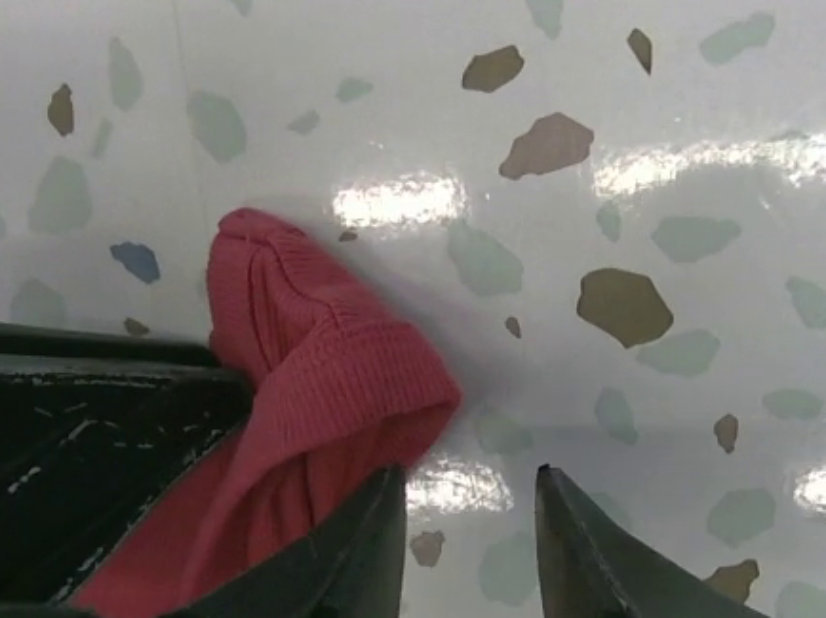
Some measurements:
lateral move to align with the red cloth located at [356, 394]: Left: 0.022 meters
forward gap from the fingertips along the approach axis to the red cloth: 0.012 meters
